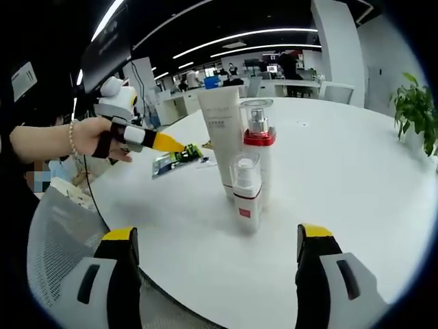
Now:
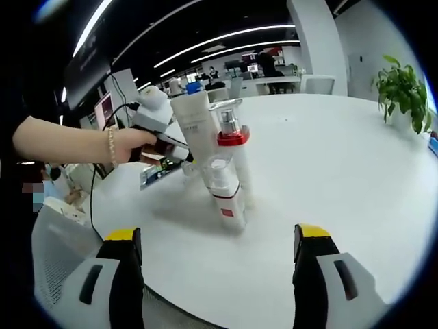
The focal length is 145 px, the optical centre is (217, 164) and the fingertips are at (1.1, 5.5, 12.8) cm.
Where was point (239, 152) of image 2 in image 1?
[265, 153]
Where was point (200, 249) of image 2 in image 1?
[210, 246]
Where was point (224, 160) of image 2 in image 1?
[251, 160]
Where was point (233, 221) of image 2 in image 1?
[248, 221]
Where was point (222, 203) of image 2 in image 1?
[242, 203]
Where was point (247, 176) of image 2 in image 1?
[269, 178]
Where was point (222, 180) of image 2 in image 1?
[246, 180]
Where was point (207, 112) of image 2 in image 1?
[236, 109]
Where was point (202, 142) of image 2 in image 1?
[227, 138]
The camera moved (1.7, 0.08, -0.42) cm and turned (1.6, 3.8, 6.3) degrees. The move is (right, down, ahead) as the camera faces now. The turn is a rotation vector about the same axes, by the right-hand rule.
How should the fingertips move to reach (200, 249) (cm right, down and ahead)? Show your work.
Same point in image 1: (210, 246)
Lens distortion: too large to triangulate
Depth by eye ≈ 19.2 cm
Right of the camera ≈ -2.6 cm
Down from the camera ≈ 12.8 cm
Offset = (right, down, depth) - fingertips = (-2.6, 12.8, 19.2) - (1.1, 5.5, 12.8) = (-3.7, 7.3, 6.4) cm
Would the fingertips close on that exact spot? no
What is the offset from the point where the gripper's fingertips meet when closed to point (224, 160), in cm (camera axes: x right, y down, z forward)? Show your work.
Same point in image 1: (251, 160)
Lens distortion: small
With the camera's turn undone = (251, 160) rotated by (-1.6, -3.8, -6.3) degrees = (241, 161)
Disparity in x = 241 - 224 = 17 px
Pixels from centre = 241 - 217 = 24 px
Depth = (focal length * move right - pixels from centre * move ahead) / disparity = (145 * 1.7 - 24 * (-0.42)) / 17 = (246.5 - (-10.08)) / 17 = 256.58 / 17 = 15.1 cm
Right of the camera = (x - centre x) * depth / focal length = (224 - 217) * 15.1 / 145 = 0.7 cm
Down from the camera = (y - centre y) * depth / focal length = (160 - 164) * 15.1 / 145 = -0.4 cm
Offset = (right, down, depth) - fingertips = (0.7, -0.4, 15.1) - (1.1, 5.5, 12.8) = (-0.4, -5.9, 2.3) cm
Would the fingertips close on that exact spot? no
